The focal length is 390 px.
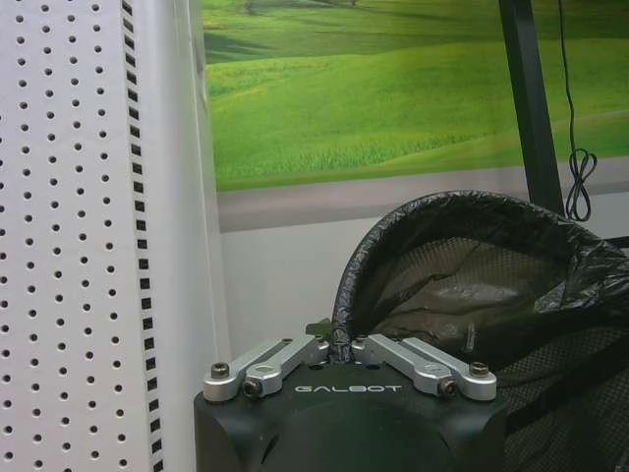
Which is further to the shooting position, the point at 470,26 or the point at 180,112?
the point at 470,26

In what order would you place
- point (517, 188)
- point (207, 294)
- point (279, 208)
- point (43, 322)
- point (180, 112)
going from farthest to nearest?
point (517, 188) > point (279, 208) > point (207, 294) > point (180, 112) > point (43, 322)

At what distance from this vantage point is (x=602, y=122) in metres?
0.896

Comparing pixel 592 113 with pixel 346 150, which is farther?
pixel 592 113

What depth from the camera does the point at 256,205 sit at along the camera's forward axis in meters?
0.777

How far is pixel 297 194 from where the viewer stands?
2.590ft

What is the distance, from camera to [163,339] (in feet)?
0.891

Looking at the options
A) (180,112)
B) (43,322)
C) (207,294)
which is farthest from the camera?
(207,294)

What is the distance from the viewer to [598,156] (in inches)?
34.85

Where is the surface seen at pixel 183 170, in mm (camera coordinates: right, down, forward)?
(-110, -60, 315)

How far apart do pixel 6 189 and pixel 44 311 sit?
0.087 metres

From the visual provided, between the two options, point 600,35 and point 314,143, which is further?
point 600,35

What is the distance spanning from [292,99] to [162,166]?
0.579 m

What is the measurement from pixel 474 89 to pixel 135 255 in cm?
84.0

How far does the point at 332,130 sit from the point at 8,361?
0.686 meters

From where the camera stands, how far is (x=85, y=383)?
0.253 m

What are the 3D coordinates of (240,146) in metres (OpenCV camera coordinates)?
(-0.158, -0.198, 0.785)

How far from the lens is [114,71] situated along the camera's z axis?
27.7 centimetres

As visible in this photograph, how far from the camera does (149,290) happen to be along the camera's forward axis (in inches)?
10.69

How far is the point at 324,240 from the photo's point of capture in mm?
787

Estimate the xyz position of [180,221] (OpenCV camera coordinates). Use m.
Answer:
(-0.104, -0.017, 0.293)

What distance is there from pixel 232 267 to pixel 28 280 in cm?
50.4

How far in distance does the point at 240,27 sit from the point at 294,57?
0.426 ft
